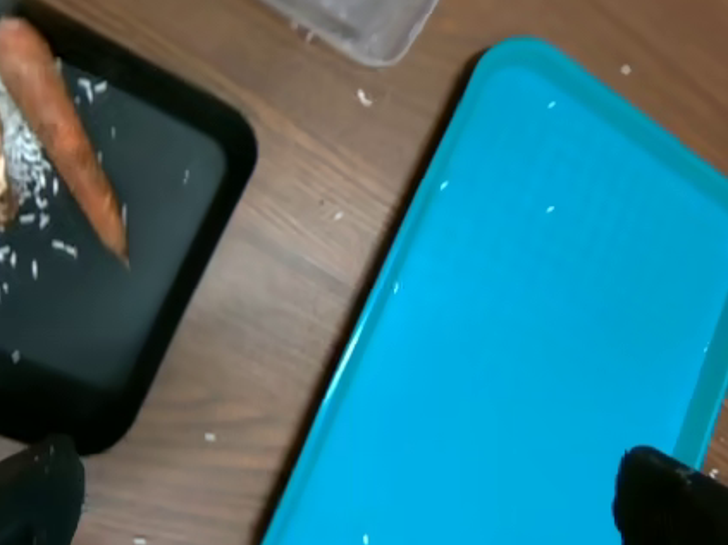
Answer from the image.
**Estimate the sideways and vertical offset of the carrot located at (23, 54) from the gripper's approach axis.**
6.1 inches left, 1.9 inches up

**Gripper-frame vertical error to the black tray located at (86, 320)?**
3.2 inches down

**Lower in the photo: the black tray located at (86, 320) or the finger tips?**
The finger tips

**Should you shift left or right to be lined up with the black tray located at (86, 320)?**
Left

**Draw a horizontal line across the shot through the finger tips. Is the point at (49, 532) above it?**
No

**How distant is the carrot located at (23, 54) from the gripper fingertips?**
10.4 inches

